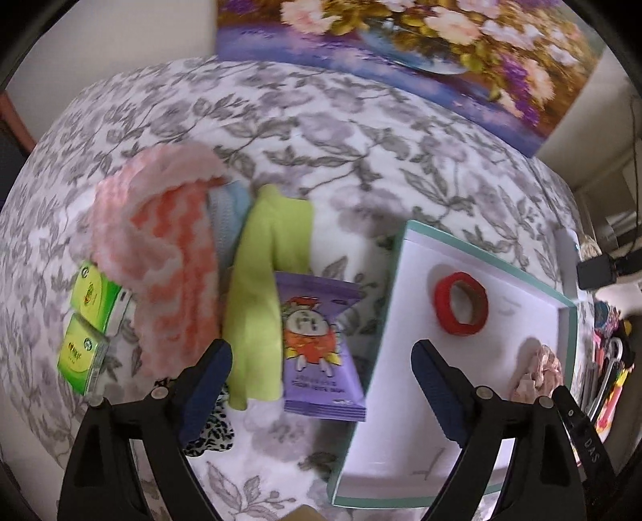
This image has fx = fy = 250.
- Of pixel x=209, y=95 and the green cloth at pixel x=261, y=288, which is a longer way from the camera? Reply in plain English.
- Of pixel x=209, y=95 and the green cloth at pixel x=261, y=288, the one farther from the camera is pixel x=209, y=95.
- Who is nearer to the camera, the pink striped cloth at pixel x=168, y=256 or the floral bedspread at pixel x=321, y=132? Reply in plain English.
- Looking at the pink striped cloth at pixel x=168, y=256 and the floral bedspread at pixel x=321, y=132, what sits nearer the lens is the pink striped cloth.
- The floral bedspread at pixel x=321, y=132 from the green cloth at pixel x=261, y=288, distance (inches)? Reply in plain English.
- The straight-line distance between the floral bedspread at pixel x=321, y=132 and the green cloth at pixel x=261, y=288 is 7in.
- distance camera pixel x=205, y=346
[inches] Reply in plain English.
- From the lens, pixel x=205, y=346 is about 5in away.
- For pixel x=266, y=297 and pixel x=490, y=246, which is farther from the camera? Reply in plain English.
- Between pixel x=266, y=297 and pixel x=490, y=246, the more distant from the lens is pixel x=490, y=246.
